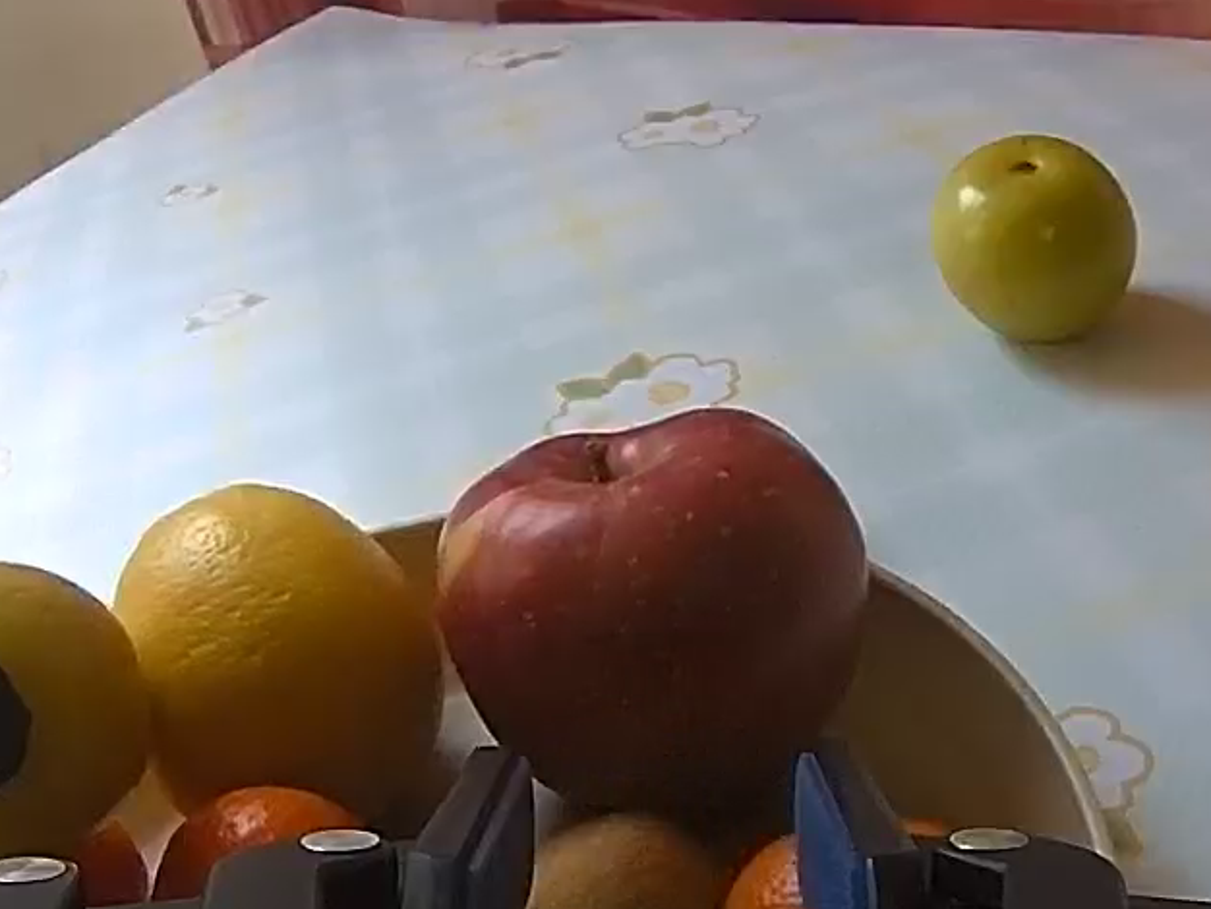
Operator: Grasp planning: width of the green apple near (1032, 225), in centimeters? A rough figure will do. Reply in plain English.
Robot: To grasp the green apple near (1032, 225), the gripper must open about 5 cm.
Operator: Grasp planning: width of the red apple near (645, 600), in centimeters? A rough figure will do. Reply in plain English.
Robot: To grasp the red apple near (645, 600), the gripper must open about 6 cm.
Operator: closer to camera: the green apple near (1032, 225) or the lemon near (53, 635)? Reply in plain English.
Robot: The green apple near (1032, 225) and the lemon near (53, 635) differ in depth, and the closer of them is the lemon.
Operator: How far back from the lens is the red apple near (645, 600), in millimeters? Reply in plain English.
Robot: The z-distance from the camera to the red apple near (645, 600) is 193 mm.
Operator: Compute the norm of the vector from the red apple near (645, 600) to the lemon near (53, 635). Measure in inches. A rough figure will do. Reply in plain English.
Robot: The red apple near (645, 600) and the lemon near (53, 635) are 3 in apart.
